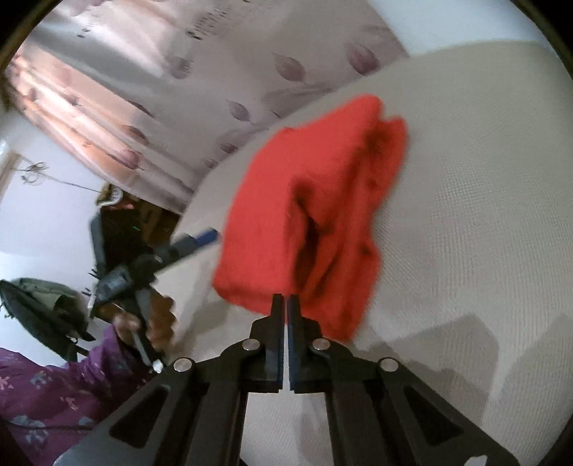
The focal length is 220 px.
How much distance separates the camera from the spot at pixel (388, 367)?
The picture puts the spot at pixel (388, 367) at a depth of 62 millimetres.

Estimate depth: the spot at pixel (426, 172).
The picture puts the spot at pixel (426, 172) at a depth of 158 millimetres.

Please identify which of the spot at pixel (347, 297) and the spot at pixel (198, 326) is nearest the camera.
Between the spot at pixel (198, 326) and the spot at pixel (347, 297), the nearer to the camera turns out to be the spot at pixel (347, 297).

please estimate depth for the spot at pixel (236, 289)
The spot at pixel (236, 289) appears at a camera distance of 233 millimetres.

Who's farther from the camera here, the spot at pixel (435, 266) or the spot at pixel (404, 105)?
Between the spot at pixel (435, 266) and the spot at pixel (404, 105), the more distant from the lens is the spot at pixel (404, 105).

